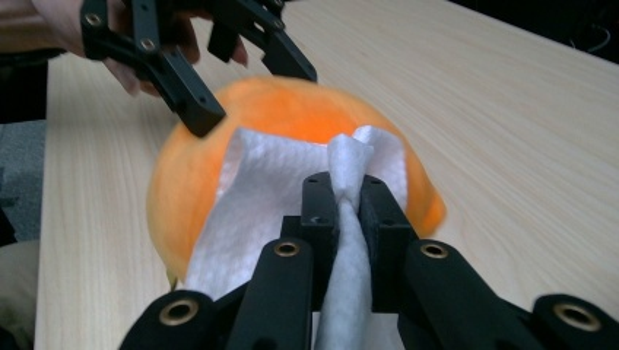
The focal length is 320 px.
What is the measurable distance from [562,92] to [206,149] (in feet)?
1.27

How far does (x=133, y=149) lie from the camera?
0.27 metres

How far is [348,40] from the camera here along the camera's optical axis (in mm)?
428

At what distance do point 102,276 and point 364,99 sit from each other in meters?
0.26

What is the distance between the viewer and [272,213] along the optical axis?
106 mm

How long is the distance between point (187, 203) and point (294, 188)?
0.115 ft

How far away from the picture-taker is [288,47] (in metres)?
0.18

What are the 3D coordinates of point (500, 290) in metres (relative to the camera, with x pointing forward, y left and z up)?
(0.180, -0.109, -0.066)

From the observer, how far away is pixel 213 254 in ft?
0.31

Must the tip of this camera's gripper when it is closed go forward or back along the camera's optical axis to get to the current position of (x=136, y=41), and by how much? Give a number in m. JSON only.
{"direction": "forward", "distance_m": 0.030}

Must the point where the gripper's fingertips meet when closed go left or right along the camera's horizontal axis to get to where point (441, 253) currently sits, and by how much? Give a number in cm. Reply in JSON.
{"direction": "right", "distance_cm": 1.9}

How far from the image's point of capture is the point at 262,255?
6.6cm

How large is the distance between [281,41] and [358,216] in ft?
0.42

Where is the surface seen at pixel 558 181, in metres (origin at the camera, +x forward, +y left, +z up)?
(0.242, -0.191, -0.005)

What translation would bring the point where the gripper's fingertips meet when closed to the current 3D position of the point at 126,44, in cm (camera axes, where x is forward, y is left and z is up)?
(3.7, 9.5, 6.8)

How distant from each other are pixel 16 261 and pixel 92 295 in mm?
171

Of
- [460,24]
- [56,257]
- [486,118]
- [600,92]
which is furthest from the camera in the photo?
[460,24]

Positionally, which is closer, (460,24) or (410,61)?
(410,61)

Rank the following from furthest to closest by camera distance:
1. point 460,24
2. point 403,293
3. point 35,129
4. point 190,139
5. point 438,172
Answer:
1. point 35,129
2. point 460,24
3. point 438,172
4. point 190,139
5. point 403,293

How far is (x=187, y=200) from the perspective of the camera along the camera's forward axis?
9.9 centimetres

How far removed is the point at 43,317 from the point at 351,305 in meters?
0.19

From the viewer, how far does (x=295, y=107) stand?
0.484 ft

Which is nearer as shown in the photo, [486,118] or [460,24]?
[486,118]

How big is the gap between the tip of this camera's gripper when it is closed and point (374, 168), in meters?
0.03

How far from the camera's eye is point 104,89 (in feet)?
1.10

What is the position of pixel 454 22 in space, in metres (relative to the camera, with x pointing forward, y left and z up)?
(0.481, -0.222, 0.232)

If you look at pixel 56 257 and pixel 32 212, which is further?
pixel 32 212
